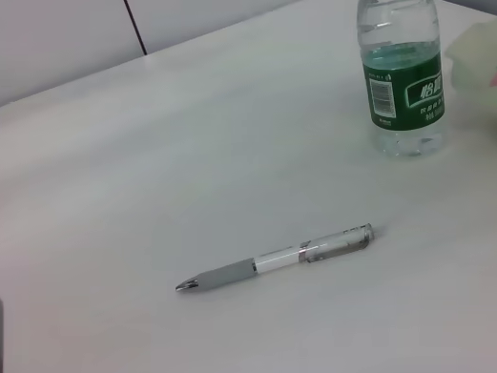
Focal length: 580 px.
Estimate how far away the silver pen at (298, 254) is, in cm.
39.1
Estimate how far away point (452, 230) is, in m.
0.385
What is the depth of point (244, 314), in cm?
36.2
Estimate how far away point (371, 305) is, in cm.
34.5
